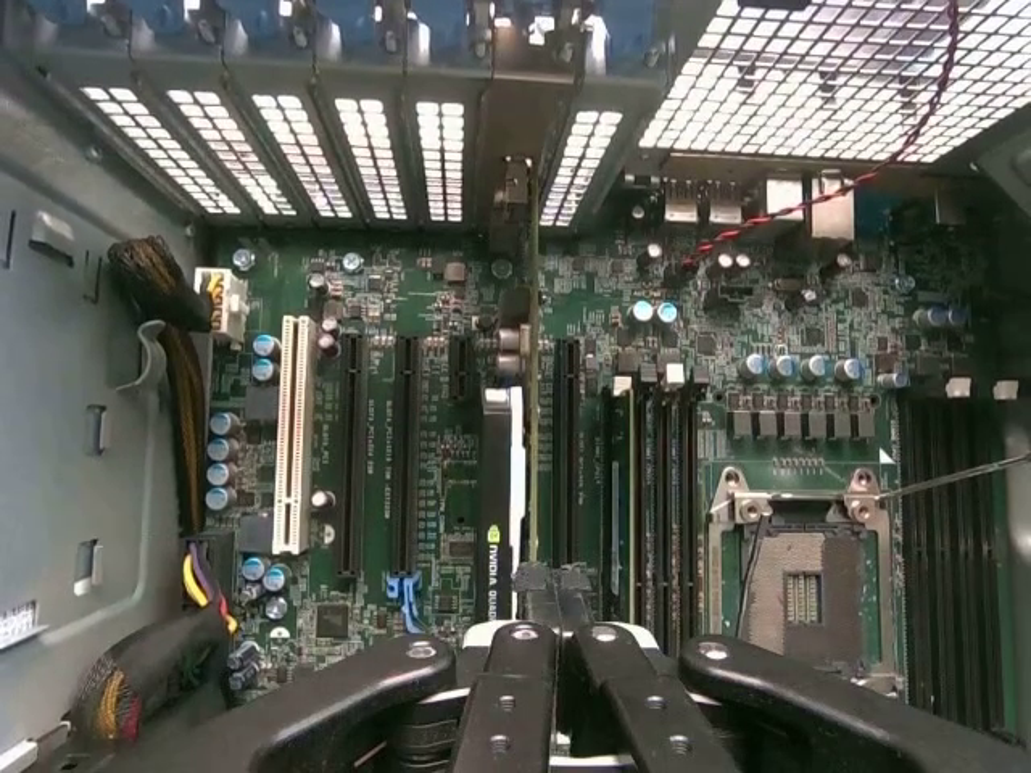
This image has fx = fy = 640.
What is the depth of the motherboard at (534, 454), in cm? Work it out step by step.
Real span ≈ 27.3 cm
Endpoints: (209, 458), (900, 451)
Span in the image = √((900 − 209)² + (458 − 451)²) = 691 px
Distance = focal length × real span ÷ span in the image = 640 × 27.3 ÷ 691 = 25.3 cm
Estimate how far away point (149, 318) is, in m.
0.198
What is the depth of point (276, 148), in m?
0.183
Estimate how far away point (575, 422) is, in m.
0.245
